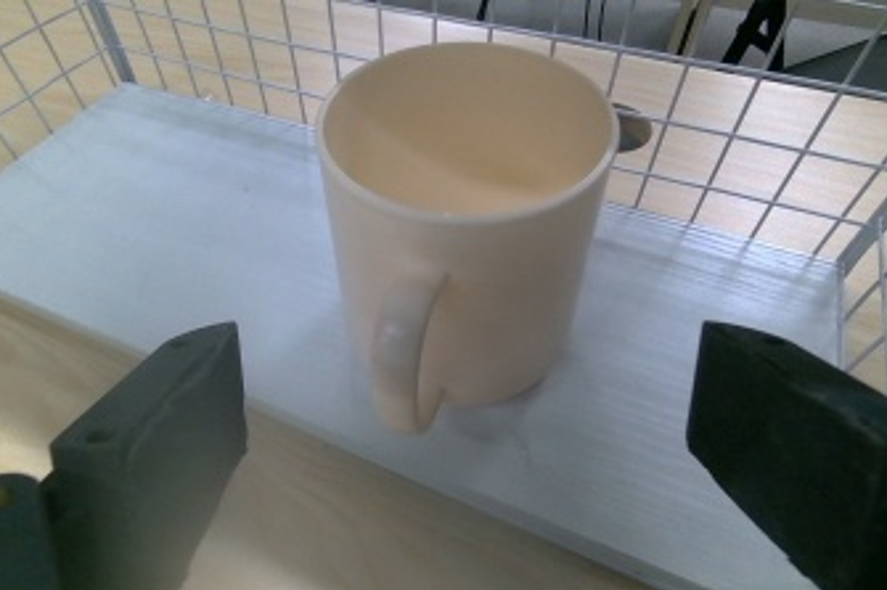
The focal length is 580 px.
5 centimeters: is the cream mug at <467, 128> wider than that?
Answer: yep
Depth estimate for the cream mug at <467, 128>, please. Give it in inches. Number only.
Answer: 7.7
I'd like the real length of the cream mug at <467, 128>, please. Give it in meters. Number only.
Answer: 0.113
